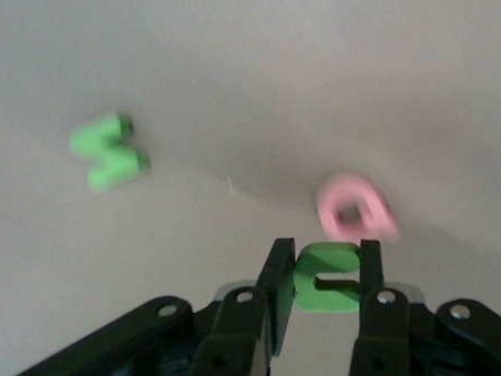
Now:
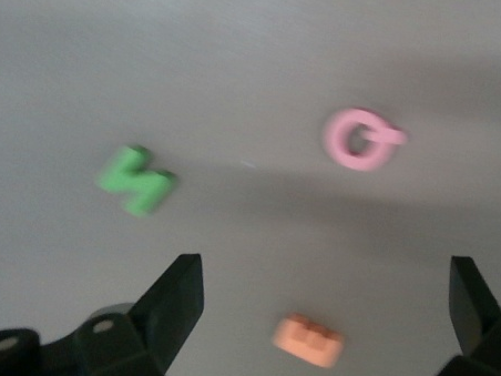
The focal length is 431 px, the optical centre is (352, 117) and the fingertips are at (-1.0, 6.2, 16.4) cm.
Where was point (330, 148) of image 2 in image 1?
[323, 207]
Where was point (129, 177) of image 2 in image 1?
[103, 146]
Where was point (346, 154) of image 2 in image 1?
[334, 220]
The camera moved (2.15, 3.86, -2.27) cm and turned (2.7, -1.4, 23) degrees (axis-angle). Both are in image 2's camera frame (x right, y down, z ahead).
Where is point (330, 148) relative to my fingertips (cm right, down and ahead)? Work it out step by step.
Match in image 1: (323, 207)
Lens distortion: small
Without the rotation = (323, 207) rotated by (-2.7, 1.4, -23) degrees = (375, 230)
Disparity in y = 230 - 148 = 82 px
Pixels from centre = 230 - 117 = 113 px
Depth = (focal length * move down - pixels from centre * move ahead) / disparity = (431 * 3.86 - 113 * (-2.27)) / 82 = (1663.66 - (-256.51)) / 82 = 1920.17 / 82 = 23.4 cm
Right of the camera = (x - centre x) * depth / focal length = (330 - 352) * 23.4 / 431 = -1.2 cm
Down from the camera = (y - centre y) * depth / focal length = (148 - 117) * 23.4 / 431 = 1.7 cm
Offset = (right, down, depth) - fingertips = (-1.2, 1.7, 23.4) - (-1.0, 6.2, 16.4) = (-0.2, -4.5, 7.0) cm
Would the fingertips close on that exact spot? no
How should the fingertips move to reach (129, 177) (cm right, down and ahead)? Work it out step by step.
Match in image 1: (103, 146)
Lens distortion: small
Without the rotation = (103, 146) rotated by (-2.7, 1.4, -23) degrees = (149, 258)
Disparity in y = 258 - 177 = 81 px
Pixels from centre = 258 - 117 = 141 px
Depth = (focal length * move down - pixels from centre * move ahead) / disparity = (431 * 3.86 - 141 * (-2.27)) / 81 = (1663.66 - (-320.07)) / 81 = 1983.73 / 81 = 24.5 cm
Right of the camera ≈ -12.9 cm
Down from the camera ≈ 3.4 cm
Offset = (right, down, depth) - fingertips = (-12.9, 3.4, 24.5) - (-1.0, 6.2, 16.4) = (-11.9, -2.8, 8.1) cm
Would the fingertips close on that exact spot? no
